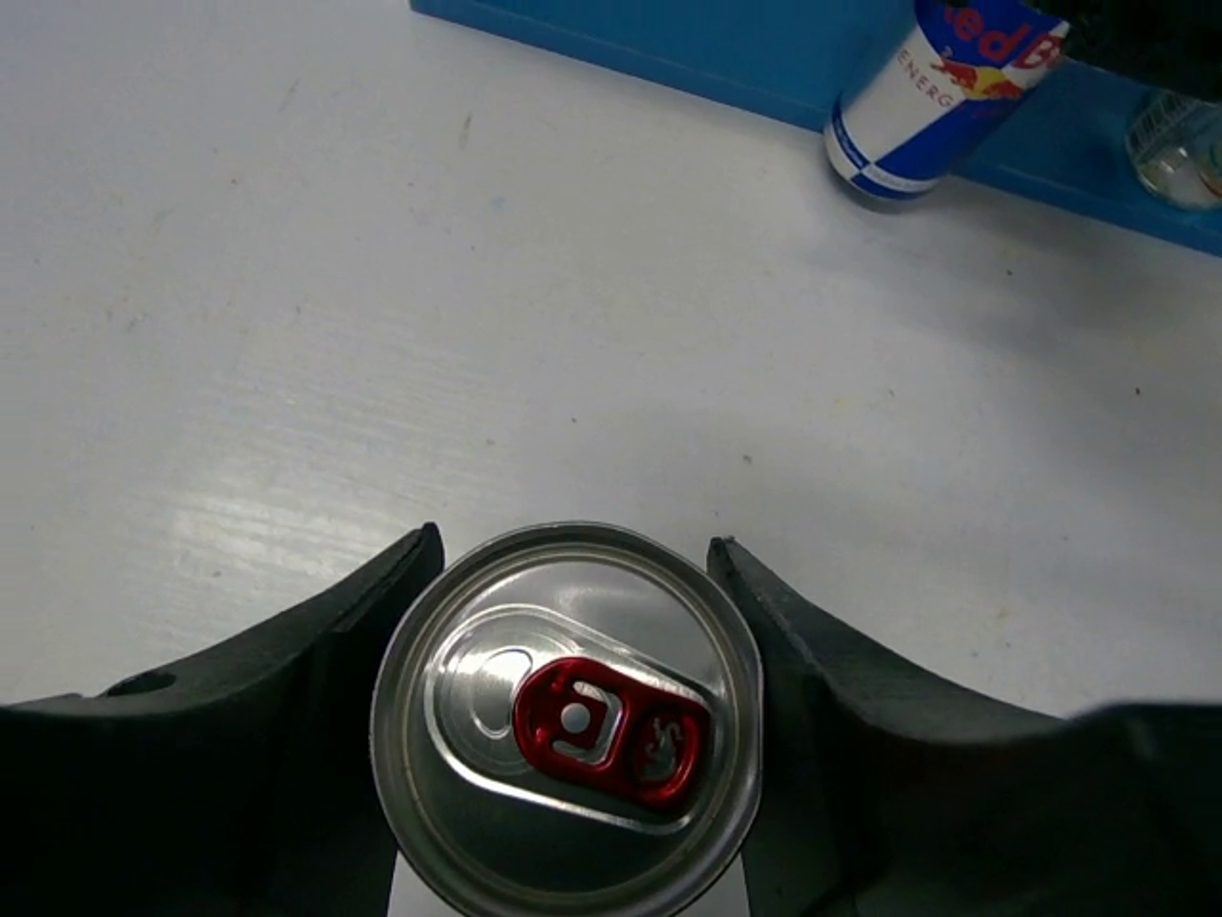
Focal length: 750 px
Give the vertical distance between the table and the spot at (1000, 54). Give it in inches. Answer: 3.4 inches.
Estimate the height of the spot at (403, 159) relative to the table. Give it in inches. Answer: 0.0 inches.
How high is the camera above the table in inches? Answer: 9.3 inches.
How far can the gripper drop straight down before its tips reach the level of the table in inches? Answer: 3.5 inches.
